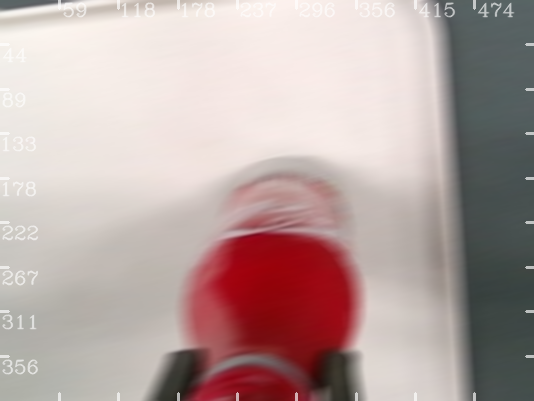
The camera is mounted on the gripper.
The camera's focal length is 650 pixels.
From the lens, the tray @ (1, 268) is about thirty-two centimetres away.
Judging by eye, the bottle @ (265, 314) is seventeen centimetres from the camera.
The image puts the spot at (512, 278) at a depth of thirty-one centimetres.
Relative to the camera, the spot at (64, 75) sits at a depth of twenty-nine centimetres.
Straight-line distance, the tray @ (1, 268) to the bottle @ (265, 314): twenty centimetres.
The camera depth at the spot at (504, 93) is twenty-nine centimetres.
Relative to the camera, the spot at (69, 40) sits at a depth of twenty-nine centimetres.
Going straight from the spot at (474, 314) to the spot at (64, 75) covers twenty-three centimetres.
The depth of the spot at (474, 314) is thirty-two centimetres.
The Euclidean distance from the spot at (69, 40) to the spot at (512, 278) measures twenty-four centimetres.
